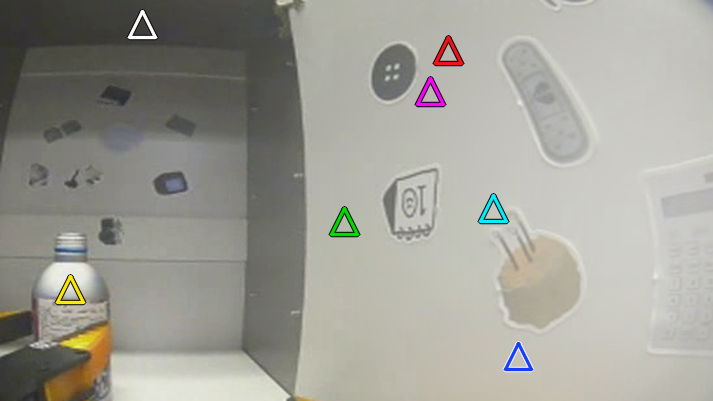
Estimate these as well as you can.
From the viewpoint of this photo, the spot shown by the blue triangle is 13.8 centimeters away.
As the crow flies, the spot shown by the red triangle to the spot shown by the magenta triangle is 2.6 centimeters.
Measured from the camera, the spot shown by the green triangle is 28.3 centimeters away.
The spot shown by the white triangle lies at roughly 51.4 centimeters from the camera.
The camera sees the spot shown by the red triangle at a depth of 18.6 centimeters.
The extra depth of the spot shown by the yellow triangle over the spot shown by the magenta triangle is 6.1 centimeters.
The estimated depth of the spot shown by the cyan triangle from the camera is 16.2 centimeters.
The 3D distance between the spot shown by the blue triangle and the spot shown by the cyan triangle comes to 6.3 centimeters.
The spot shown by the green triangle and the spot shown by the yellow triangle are 22.4 centimeters apart.
